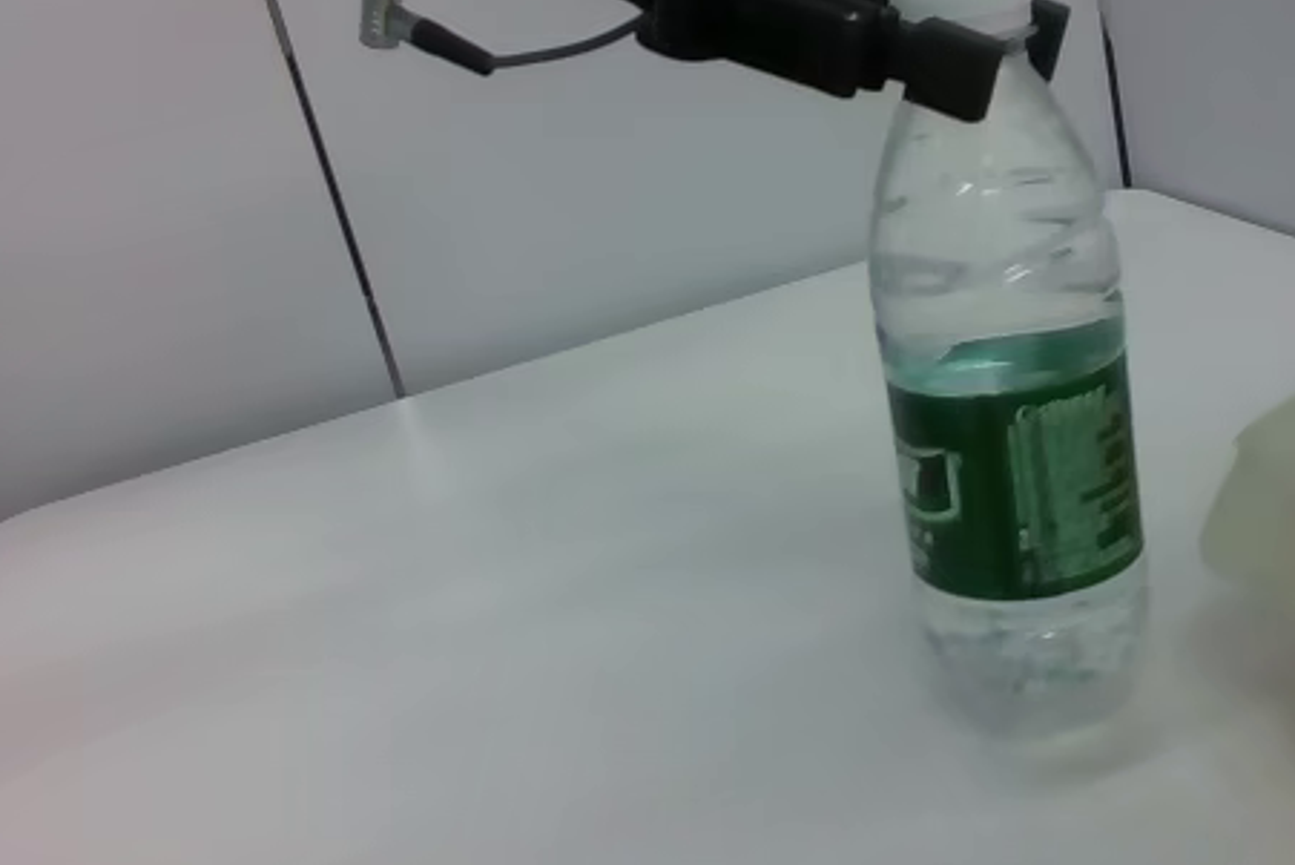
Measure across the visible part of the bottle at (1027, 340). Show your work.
Real span: about 5.8 cm
Edges: (883, 353), (1123, 332)
Span in pixels = sqrt((1123 - 883)^2 + (353 - 332)^2) = 241 px
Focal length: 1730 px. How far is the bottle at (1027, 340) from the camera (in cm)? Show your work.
Depth = focal length * real span / span in pixels = 1730 * 5.8 / 241 = 41.6 cm
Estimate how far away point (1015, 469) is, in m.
0.414
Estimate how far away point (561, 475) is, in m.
0.700
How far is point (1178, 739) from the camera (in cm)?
44.7
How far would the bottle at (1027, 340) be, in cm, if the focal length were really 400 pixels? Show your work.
Depth = focal length * real span / span in pixels = 400 * 5.8 / 241 = 9.6 cm
